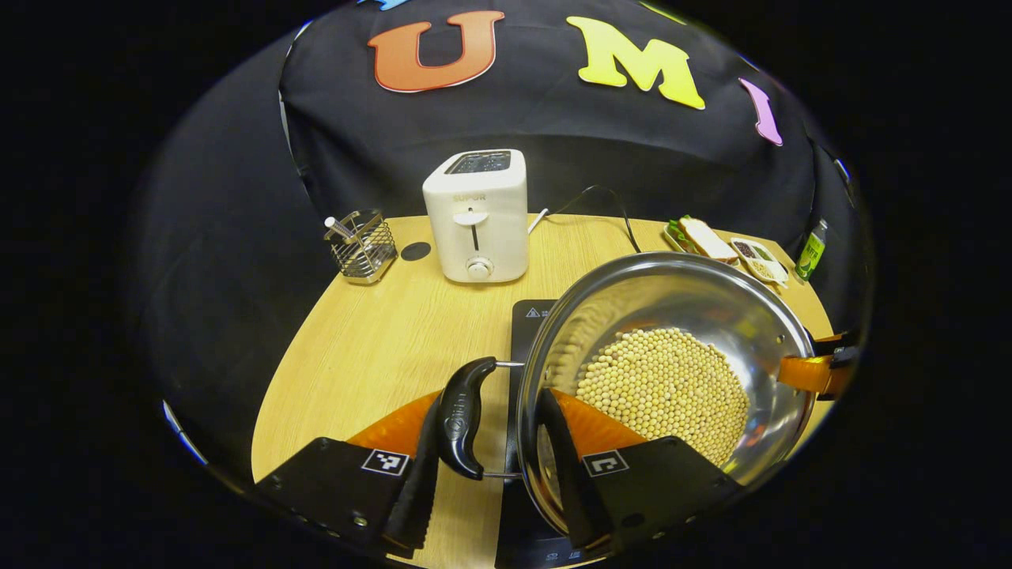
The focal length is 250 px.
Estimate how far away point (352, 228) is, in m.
0.33
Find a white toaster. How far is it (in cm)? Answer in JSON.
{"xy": [476, 186], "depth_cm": 23.2}
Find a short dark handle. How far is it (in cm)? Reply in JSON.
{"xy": [458, 417], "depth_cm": 10.5}
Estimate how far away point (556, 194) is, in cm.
51.5
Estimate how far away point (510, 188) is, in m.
0.23
